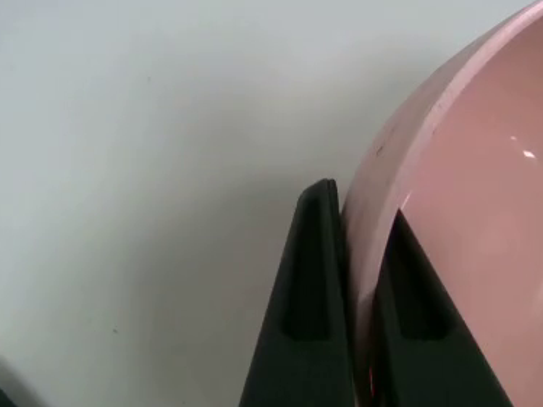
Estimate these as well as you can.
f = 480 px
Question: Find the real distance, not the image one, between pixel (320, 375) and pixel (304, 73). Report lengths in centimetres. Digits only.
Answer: 19.0

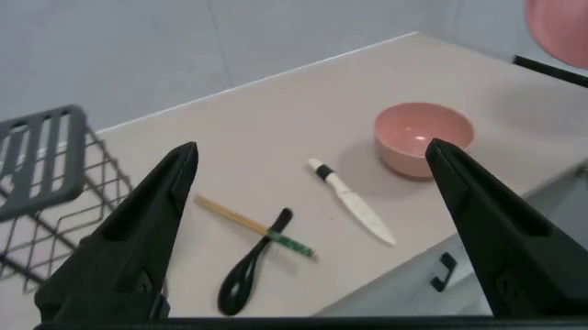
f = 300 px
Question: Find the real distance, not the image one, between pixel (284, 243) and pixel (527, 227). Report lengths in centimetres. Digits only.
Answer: 31.5

